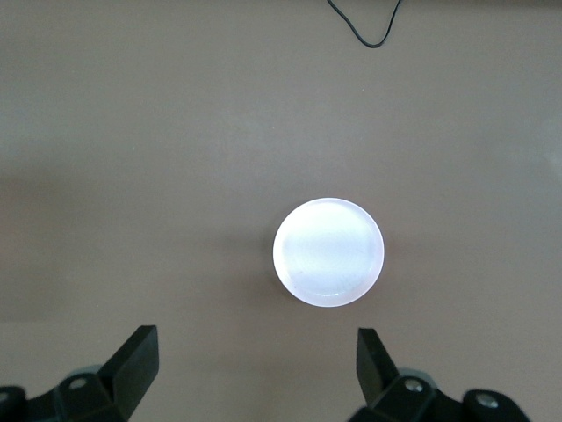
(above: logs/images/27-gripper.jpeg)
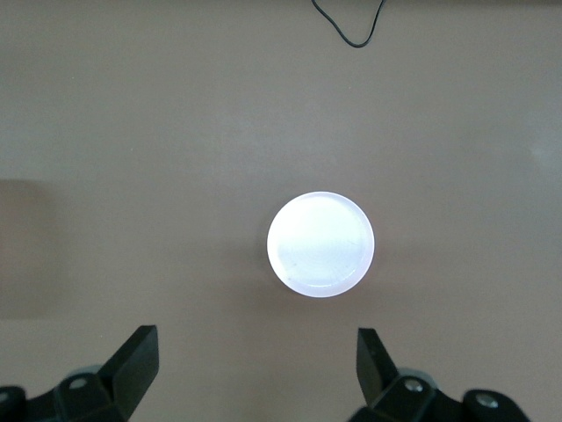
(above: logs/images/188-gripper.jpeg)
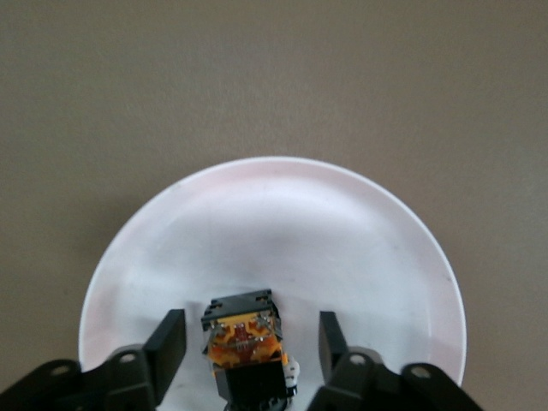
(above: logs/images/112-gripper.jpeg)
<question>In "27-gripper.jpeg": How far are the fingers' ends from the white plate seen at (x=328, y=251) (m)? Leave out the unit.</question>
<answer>0.427</answer>
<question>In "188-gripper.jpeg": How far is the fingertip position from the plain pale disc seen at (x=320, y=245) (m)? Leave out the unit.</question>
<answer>0.446</answer>
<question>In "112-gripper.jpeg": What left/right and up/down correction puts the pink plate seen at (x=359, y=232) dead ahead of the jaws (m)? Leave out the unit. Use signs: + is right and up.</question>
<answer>0.053, 0.046</answer>
